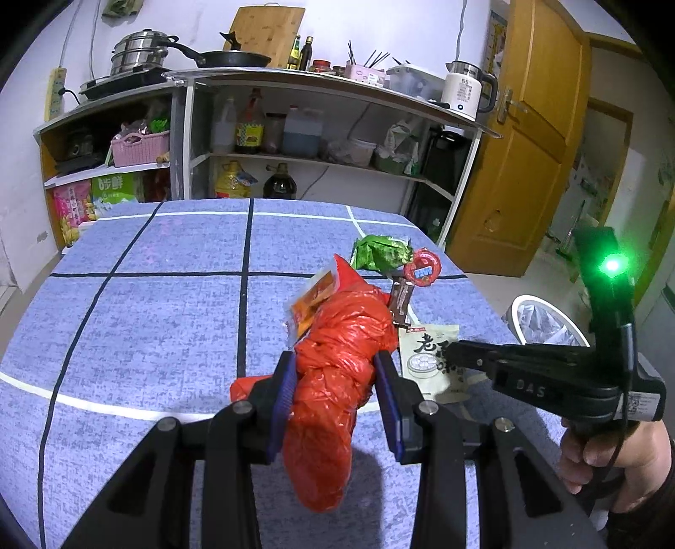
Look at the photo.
| object width the green wrapper | 4.5 centimetres. |
| farther of the green wrapper and the knotted red plastic bag located at 352,327 | The green wrapper. |
